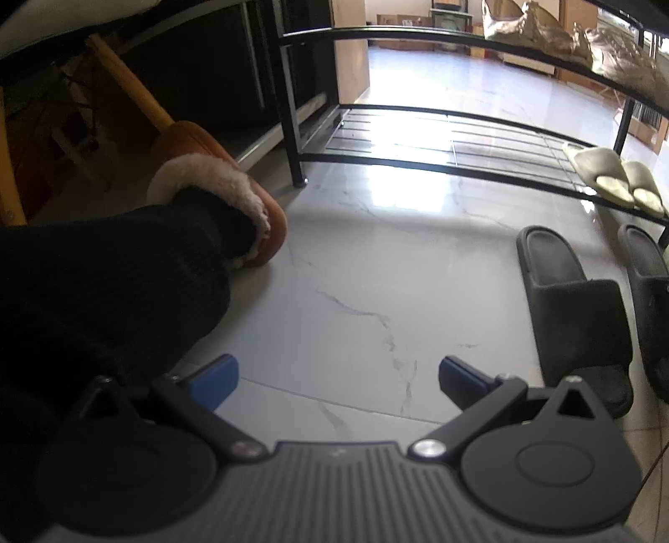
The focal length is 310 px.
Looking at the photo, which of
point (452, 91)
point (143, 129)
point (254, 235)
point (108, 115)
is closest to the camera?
point (254, 235)

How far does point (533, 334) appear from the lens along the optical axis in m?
0.291

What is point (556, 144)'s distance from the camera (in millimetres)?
613

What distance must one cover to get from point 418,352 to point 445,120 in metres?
0.666

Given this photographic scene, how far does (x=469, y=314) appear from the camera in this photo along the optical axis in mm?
320

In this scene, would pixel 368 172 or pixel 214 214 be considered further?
pixel 368 172

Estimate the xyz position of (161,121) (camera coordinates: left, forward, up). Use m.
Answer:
(0.271, 0.376, 0.253)

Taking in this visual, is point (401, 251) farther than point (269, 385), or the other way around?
point (401, 251)

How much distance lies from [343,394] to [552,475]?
9.66 inches

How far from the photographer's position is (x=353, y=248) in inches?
15.84

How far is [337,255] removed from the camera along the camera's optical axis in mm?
397

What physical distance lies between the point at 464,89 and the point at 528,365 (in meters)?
1.193

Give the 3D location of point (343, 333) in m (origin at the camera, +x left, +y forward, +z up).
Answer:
(-0.008, 0.319, -0.052)

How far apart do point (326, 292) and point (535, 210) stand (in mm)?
382

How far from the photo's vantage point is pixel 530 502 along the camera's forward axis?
1.42 inches

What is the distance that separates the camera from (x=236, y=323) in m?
0.339

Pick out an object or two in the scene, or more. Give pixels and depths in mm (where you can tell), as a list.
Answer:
- floor [376,267]: 377 mm
- rack [440,163]

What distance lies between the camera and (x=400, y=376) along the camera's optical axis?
281mm
